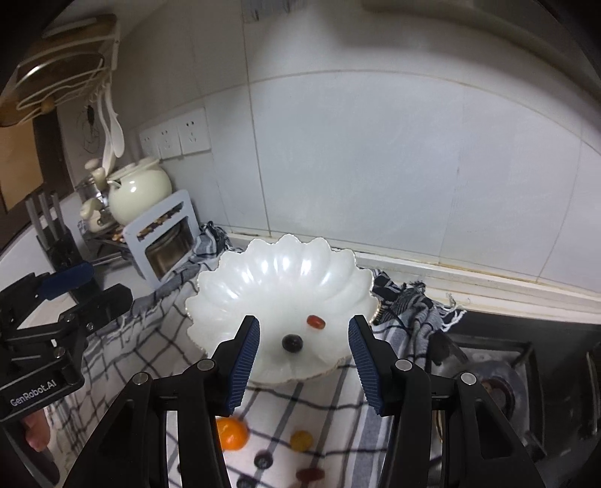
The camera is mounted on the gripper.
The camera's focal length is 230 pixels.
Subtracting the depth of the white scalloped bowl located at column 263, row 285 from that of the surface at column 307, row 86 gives -13.7 centimetres.
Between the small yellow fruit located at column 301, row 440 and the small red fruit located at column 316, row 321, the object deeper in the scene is the small red fruit.
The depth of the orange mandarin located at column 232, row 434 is 19.4 centimetres.
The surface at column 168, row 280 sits 42.2 centimetres from the camera.
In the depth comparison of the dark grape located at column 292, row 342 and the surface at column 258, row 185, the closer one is the dark grape located at column 292, row 342.
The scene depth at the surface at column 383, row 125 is 28.0 centimetres.
